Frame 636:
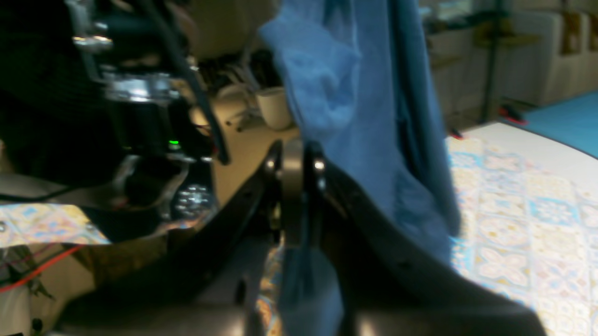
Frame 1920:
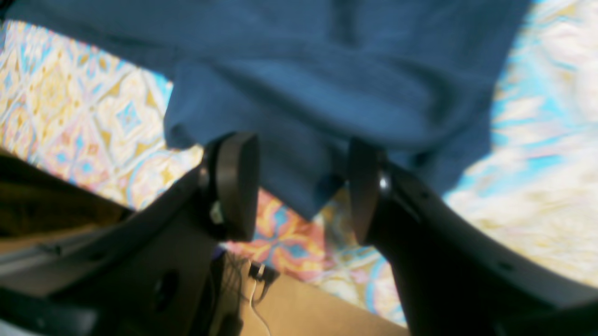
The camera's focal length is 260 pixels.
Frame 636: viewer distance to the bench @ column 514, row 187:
559 millimetres.
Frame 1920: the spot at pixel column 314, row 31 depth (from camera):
199 millimetres.
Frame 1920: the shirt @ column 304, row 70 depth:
180 millimetres.
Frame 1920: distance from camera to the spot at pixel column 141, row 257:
57 millimetres.
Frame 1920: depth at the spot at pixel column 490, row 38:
167 millimetres.
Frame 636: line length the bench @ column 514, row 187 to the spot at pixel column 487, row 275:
259 millimetres.
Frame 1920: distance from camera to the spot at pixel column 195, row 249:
80 millimetres.
